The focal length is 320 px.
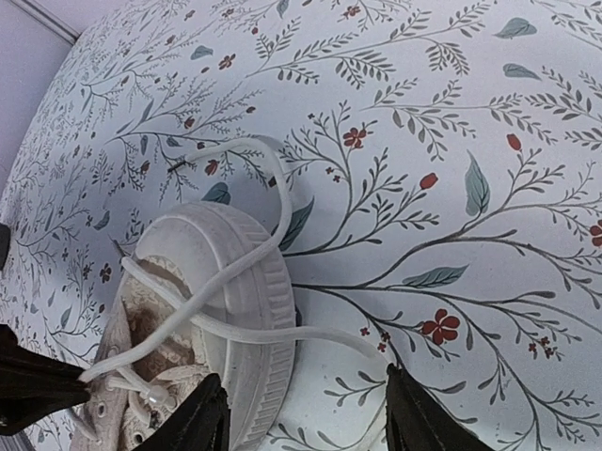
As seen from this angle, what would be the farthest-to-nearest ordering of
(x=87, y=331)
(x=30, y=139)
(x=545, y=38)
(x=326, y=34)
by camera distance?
(x=30, y=139)
(x=87, y=331)
(x=326, y=34)
(x=545, y=38)

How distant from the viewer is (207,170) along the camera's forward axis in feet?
0.680

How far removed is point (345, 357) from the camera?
13.9 cm

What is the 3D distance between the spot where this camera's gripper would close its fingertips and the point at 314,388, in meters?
0.054

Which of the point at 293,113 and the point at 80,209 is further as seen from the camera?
the point at 80,209

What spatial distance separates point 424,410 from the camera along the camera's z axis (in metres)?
0.066

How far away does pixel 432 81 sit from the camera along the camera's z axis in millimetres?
159

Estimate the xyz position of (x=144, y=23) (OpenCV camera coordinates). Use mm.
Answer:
(-225, -285, 358)

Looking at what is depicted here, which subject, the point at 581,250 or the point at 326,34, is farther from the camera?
the point at 326,34

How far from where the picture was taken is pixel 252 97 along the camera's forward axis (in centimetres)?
21.0

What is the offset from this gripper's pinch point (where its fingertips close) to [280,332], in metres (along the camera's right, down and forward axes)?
(-0.010, -0.009, 0.030)

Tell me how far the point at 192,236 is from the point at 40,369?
10.5 centimetres

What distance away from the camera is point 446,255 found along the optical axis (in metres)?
0.134

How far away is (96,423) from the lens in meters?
0.115

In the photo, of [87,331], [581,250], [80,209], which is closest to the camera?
[581,250]

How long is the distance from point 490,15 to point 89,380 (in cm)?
31.0

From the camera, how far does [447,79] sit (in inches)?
6.12

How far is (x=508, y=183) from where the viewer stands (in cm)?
12.9

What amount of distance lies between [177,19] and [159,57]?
0.223 feet

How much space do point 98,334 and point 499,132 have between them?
309 millimetres

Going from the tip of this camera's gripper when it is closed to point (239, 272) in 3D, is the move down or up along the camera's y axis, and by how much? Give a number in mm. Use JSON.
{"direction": "up", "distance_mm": 33}

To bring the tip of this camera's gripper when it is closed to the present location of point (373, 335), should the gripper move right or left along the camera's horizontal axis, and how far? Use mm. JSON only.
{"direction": "right", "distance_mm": 31}

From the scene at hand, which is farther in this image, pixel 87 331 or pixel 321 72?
pixel 87 331

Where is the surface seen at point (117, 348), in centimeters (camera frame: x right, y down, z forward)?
(-9.2, 6.2, 13.3)

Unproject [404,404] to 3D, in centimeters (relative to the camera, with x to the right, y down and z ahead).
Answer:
(2.8, 4.9, 7.5)

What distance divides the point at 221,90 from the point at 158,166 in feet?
0.253

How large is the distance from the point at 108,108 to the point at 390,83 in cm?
31.6
